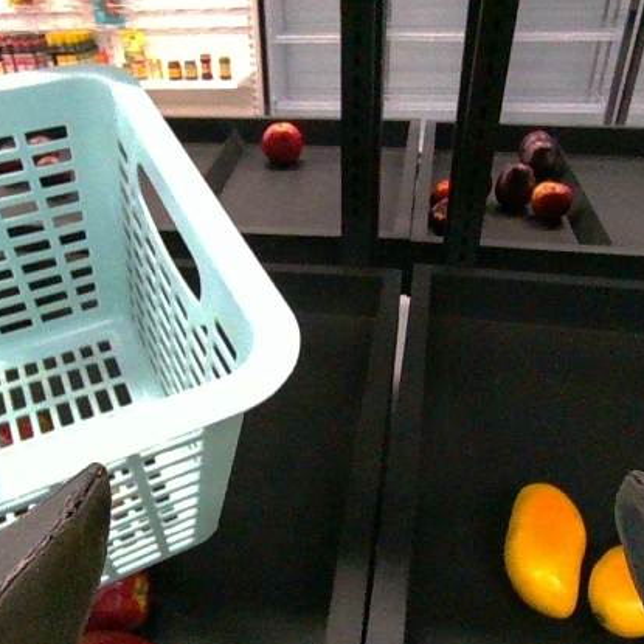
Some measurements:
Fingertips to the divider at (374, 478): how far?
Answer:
Around 16.3 inches
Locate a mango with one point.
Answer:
(547, 550)
